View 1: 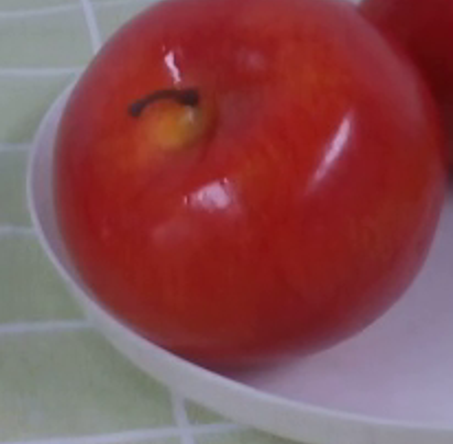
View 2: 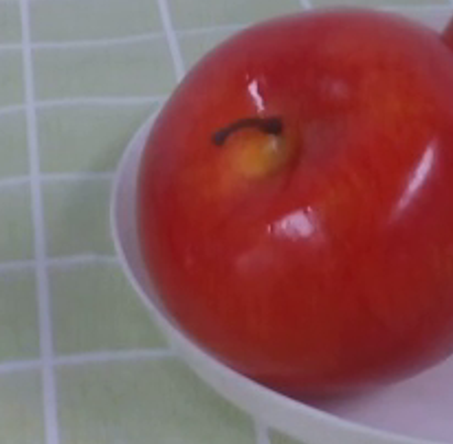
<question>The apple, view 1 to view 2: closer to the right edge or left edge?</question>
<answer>right edge</answer>
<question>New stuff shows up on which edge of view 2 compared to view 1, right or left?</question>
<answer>left</answer>
